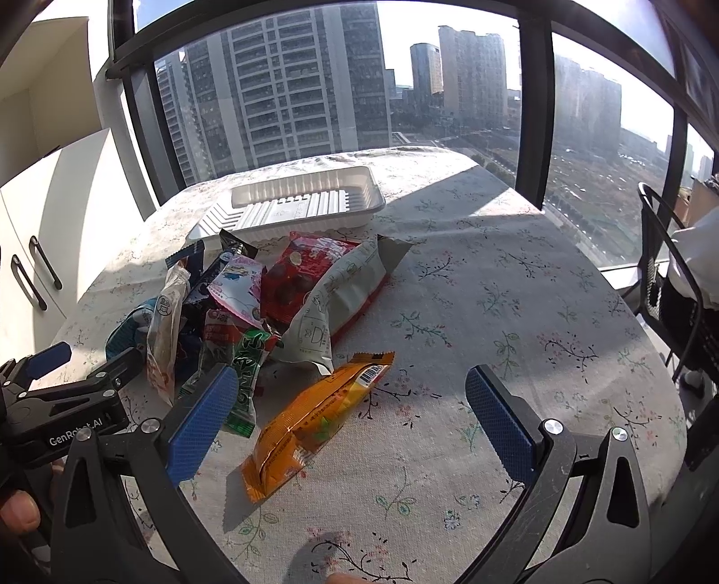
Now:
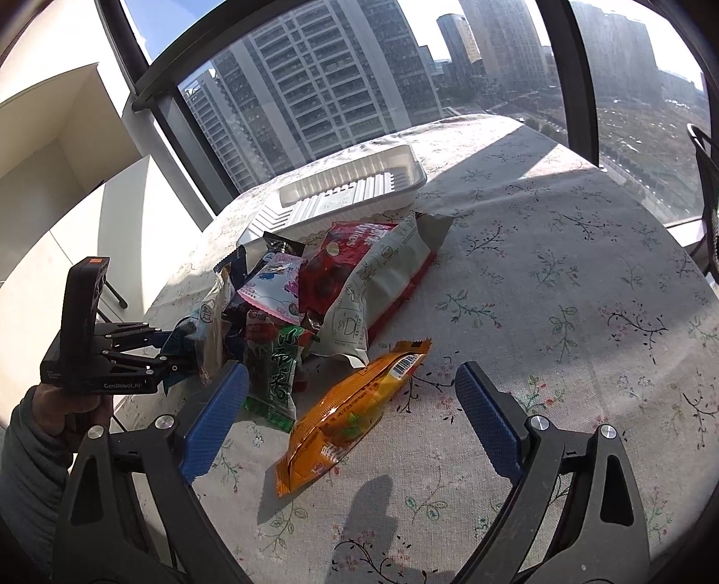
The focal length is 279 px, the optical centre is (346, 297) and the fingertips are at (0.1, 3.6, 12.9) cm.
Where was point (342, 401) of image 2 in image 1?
[314, 406]
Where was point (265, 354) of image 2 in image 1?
[224, 356]
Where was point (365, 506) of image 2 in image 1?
[337, 507]
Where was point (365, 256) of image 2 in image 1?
[329, 269]
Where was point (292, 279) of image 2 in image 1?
[255, 283]
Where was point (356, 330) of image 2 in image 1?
[323, 339]
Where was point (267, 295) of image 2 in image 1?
[233, 296]
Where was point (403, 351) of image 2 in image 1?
[366, 362]
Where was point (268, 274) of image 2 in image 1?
[234, 275]
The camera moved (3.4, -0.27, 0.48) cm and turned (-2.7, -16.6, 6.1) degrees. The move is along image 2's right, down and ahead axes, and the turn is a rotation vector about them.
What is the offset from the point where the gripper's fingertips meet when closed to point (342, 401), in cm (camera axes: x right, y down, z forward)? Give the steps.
Match in image 1: (314, 406)
Lens distortion: small
Without the rotation = (314, 406) rotated by (2.7, 16.6, -6.1) degrees = (406, 391)
Disparity in x = 406 - 342 = 64 px
Pixels from centre = 406 - 346 = 60 px
Depth = (focal length × move right - pixels from centre × move ahead) / disparity = (279 × 3.4 - 60 × 0.48) / 64 = (948.6 - 28.8) / 64 = 919.8 / 64 = 14.4 cm
Right of the camera ≈ -0.2 cm
Down from the camera ≈ 5.7 cm
From the fingertips = (right, down, depth) - fingertips = (-0.2, 5.7, 14.4) - (0.1, 3.6, 12.9) = (-0.3, 2.1, 1.5) cm
Between the fingers? no
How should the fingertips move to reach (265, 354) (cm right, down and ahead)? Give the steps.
Match in image 1: (224, 356)
Lens distortion: too large to triangulate
Estimated depth ≈ 20.0 cm
Right of the camera ≈ -6.1 cm
Down from the camera ≈ 4.3 cm
From the fingertips = (right, down, depth) - fingertips = (-6.1, 4.3, 20.0) - (0.1, 3.6, 12.9) = (-6.2, 0.7, 7.1) cm
Between the fingers? no
